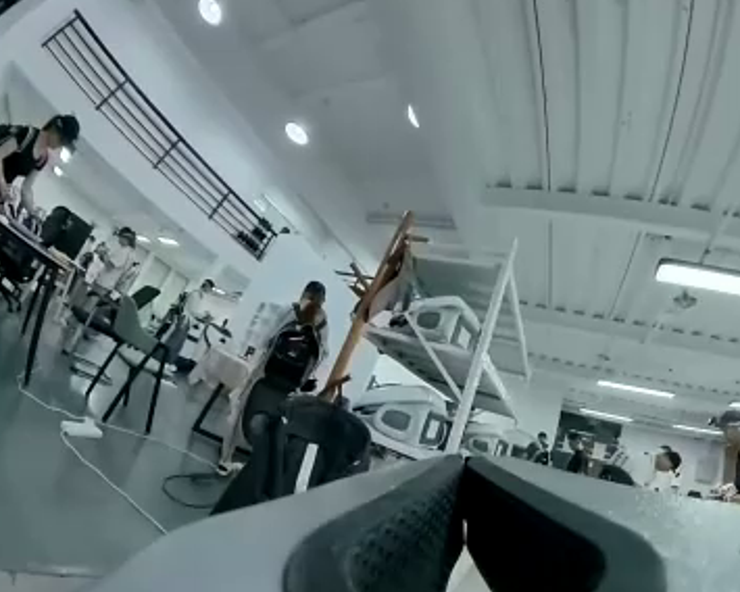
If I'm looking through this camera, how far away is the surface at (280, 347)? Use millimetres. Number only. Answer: 2010
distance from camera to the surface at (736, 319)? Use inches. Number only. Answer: 69.6
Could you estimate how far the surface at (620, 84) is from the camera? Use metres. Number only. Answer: 1.076
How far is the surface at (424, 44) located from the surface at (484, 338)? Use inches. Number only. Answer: 55.3
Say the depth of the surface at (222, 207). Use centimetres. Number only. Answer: 591.1
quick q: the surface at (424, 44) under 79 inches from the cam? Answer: Yes.
